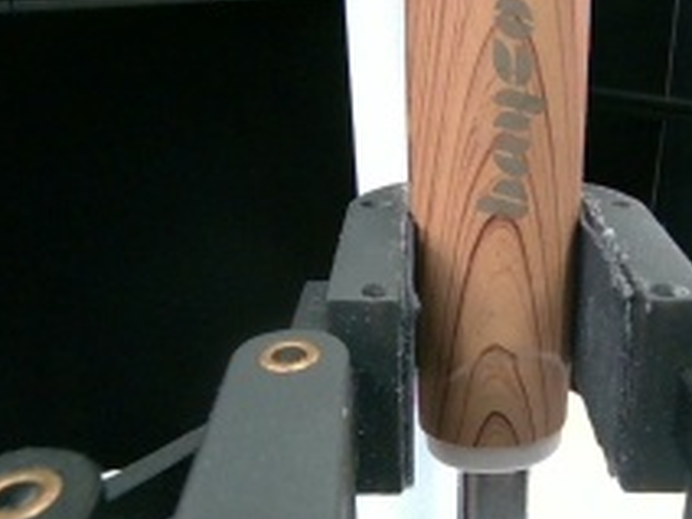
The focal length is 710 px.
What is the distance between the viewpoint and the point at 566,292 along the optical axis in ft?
0.309

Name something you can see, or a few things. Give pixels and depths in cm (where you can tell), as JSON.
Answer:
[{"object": "white pole", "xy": [370, 1]}, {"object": "wood-grained handle", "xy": [501, 128], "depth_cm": 8.8}]

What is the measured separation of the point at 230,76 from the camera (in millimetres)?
1168

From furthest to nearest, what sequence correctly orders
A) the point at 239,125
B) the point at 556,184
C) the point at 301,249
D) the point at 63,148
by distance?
the point at 301,249 > the point at 239,125 > the point at 63,148 > the point at 556,184

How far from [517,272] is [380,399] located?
0.084 feet

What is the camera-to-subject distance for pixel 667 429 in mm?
77

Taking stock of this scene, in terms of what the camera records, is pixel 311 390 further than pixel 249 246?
No

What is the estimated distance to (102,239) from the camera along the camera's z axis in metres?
1.146

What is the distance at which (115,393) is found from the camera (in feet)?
4.028

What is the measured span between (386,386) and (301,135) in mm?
1214

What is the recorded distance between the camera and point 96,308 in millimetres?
1172

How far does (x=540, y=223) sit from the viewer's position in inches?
3.56

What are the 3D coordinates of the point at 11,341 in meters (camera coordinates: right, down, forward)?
(-0.481, 0.117, 1.121)

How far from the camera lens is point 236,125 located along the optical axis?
1.201 meters

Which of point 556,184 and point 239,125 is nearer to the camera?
point 556,184

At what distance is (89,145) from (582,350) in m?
1.092

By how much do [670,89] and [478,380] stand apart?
1486 millimetres

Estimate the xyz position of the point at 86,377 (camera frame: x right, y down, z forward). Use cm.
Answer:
(-40.0, 18.3, 119.5)
